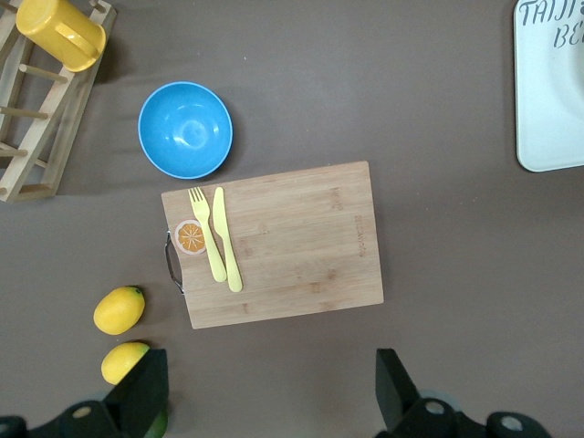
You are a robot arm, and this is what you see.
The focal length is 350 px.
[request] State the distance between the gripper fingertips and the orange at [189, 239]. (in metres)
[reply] Roughly 0.44 metres.
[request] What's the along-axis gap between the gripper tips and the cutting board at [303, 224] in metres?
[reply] Roughly 0.41 metres.
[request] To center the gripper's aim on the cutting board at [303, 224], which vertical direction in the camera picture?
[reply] Up.
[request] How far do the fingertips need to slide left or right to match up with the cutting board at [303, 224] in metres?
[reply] Right 0.02 metres.
